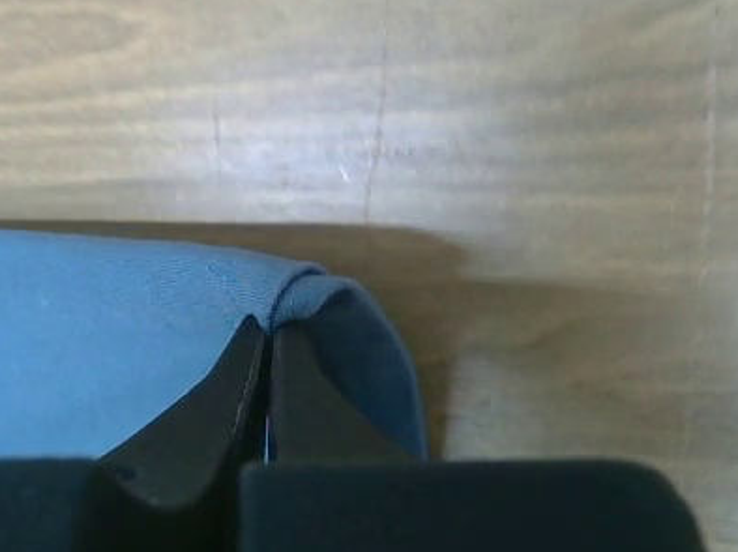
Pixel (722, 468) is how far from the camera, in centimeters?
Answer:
16.4
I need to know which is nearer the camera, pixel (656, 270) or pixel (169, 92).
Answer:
pixel (656, 270)
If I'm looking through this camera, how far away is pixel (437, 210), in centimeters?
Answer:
17.6
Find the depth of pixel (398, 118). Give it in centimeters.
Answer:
17.6
